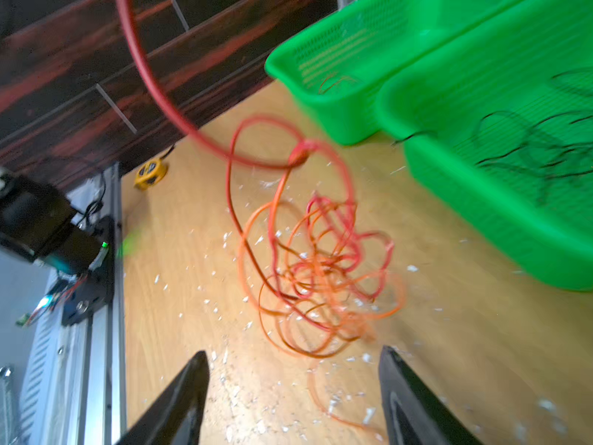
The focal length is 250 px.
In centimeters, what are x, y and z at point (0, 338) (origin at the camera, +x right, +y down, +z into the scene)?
(-44.0, 16.1, 36.3)

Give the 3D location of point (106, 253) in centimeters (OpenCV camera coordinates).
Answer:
(-30.8, 4.7, 39.7)

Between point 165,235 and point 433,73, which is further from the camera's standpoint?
point 165,235

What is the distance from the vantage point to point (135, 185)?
1.640 feet

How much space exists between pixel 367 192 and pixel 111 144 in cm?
62.6

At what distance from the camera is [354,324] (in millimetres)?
234

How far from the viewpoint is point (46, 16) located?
1.445ft

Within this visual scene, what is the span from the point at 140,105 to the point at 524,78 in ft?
2.347

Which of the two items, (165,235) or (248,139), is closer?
(165,235)

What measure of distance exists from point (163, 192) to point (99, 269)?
0.163m

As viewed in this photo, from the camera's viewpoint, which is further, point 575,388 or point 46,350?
point 46,350

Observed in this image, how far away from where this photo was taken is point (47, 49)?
0.462 m

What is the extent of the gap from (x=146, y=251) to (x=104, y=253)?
7.1 centimetres

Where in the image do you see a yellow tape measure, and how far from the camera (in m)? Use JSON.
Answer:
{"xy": [151, 173], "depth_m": 0.498}

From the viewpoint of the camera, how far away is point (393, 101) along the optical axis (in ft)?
0.881

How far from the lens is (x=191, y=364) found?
3.15 inches

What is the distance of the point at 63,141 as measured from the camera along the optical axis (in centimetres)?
54.7

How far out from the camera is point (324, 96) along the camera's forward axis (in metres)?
0.303
